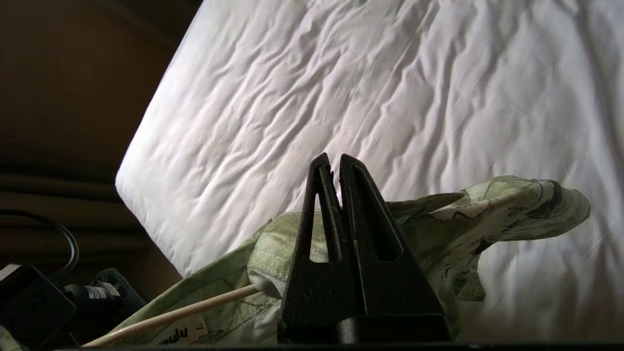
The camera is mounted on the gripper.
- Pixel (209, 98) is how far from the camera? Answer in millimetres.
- 698 millimetres
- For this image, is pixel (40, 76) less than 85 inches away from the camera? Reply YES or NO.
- YES
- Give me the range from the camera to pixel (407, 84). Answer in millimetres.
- 486 millimetres
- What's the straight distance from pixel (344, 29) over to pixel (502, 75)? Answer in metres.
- 0.273 metres
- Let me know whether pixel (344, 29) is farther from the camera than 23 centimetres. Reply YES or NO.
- YES
